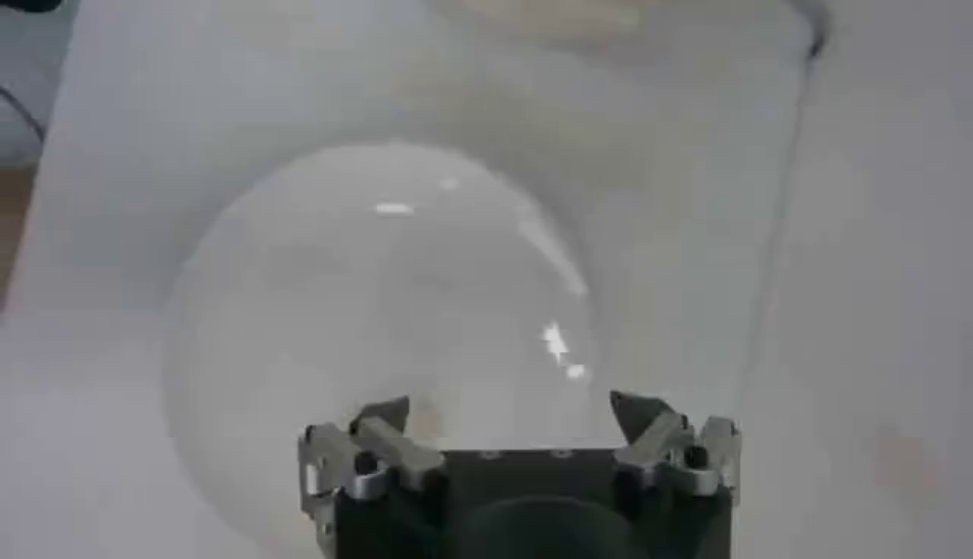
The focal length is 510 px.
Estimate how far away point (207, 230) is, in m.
0.334
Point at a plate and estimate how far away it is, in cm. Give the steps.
Position in the image: (380, 306)
Opposite edges: (170, 391), (577, 264)
Apparent size = sqrt((577 - 170)^2 + (391 - 264)^2) = 426 px
Real size ≈ 29.7 cm
Distance = focal length * real size / apparent size = 510 * 29.7 / 426 = 35.6 cm
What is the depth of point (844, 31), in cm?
47.9
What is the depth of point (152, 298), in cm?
32.9
